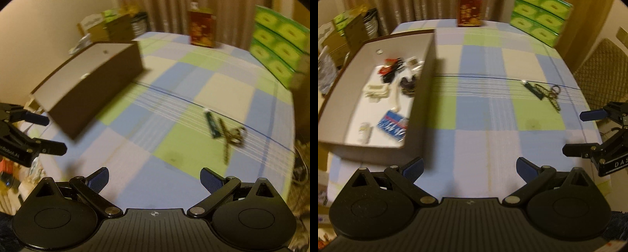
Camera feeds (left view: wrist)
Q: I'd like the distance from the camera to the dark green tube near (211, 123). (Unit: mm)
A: 322 millimetres
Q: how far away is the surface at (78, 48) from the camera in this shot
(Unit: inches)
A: 41.1 inches
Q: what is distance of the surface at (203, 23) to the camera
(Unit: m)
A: 0.450 metres
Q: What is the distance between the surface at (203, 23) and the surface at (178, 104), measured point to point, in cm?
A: 41.7 centimetres
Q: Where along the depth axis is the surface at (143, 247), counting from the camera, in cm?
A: 3.7 centimetres
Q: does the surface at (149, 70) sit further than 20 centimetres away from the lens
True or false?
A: True
